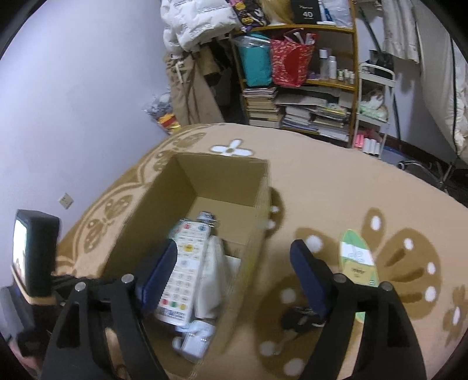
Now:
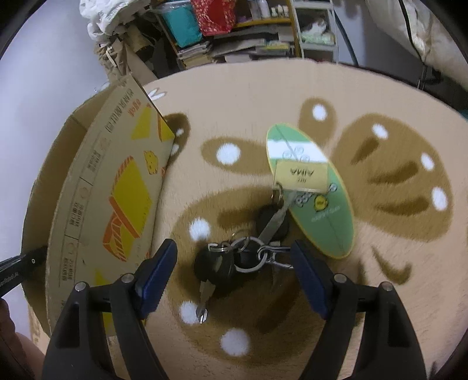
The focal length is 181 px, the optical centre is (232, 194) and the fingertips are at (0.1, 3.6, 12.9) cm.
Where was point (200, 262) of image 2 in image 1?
[288, 317]
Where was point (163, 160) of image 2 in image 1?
[264, 234]
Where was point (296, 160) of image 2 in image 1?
[356, 261]
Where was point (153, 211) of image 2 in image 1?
[252, 273]
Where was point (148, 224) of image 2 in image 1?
[249, 285]
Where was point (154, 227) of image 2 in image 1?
[249, 286]
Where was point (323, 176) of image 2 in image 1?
[369, 275]
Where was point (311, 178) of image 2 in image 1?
[362, 275]
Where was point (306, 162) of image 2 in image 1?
[362, 263]
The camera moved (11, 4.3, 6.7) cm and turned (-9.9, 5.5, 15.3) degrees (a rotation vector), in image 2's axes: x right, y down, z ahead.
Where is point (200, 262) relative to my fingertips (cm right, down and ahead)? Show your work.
In image 1: (288, 317)
Lens distortion: too large to triangulate
Depth by eye ~ 13.9 cm
Right of the camera ~ -2.7 cm
Down from the camera ~ 5.6 cm
From the fingertips = (right, down, depth) - fingertips = (-2.7, 5.6, 13.9) - (0.1, 3.6, 12.9) = (-2.8, 2.0, 1.0) cm
Is that point where the fingertips would close? no
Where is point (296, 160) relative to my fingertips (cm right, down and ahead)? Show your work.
In image 1: (356, 261)
Lens distortion: too large to triangulate
Depth by eye ~ 15.4 cm
Right of the camera ~ 5.7 cm
Down from the camera ~ -3.0 cm
From the fingertips = (right, down, depth) - fingertips = (5.7, -3.0, 15.4) - (0.1, 3.6, 12.9) = (5.6, -6.6, 2.5) cm
Is that point where the fingertips would close? no
